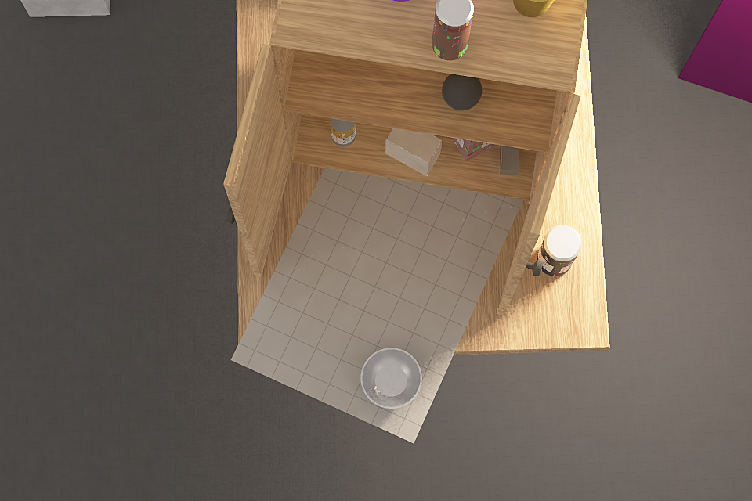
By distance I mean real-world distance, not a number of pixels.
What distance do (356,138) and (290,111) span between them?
0.988 feet

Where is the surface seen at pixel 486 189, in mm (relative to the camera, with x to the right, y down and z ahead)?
(206, -114, 2641)

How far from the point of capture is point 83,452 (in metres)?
3.325

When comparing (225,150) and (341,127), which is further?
(225,150)

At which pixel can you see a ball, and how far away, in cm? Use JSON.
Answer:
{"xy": [461, 91], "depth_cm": 232.3}

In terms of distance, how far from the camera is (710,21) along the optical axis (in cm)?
322.3

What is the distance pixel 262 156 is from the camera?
7.486 ft

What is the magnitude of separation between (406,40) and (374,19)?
5.9 centimetres

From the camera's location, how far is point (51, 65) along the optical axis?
11.701 ft

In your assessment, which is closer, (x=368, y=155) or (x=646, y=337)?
(x=368, y=155)

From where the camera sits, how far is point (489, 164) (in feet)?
8.704

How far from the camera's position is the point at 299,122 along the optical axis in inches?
104.78

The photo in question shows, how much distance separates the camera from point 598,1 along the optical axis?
3.617m

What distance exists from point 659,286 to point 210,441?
1.134 meters

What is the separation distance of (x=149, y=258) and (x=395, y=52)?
4.882 feet

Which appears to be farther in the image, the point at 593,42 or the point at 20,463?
the point at 593,42

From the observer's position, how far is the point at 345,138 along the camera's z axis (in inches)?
103.03

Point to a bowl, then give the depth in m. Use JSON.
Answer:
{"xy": [391, 378], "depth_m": 2.552}

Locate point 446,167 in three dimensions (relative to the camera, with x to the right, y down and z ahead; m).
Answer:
(0.132, -0.154, 2.651)
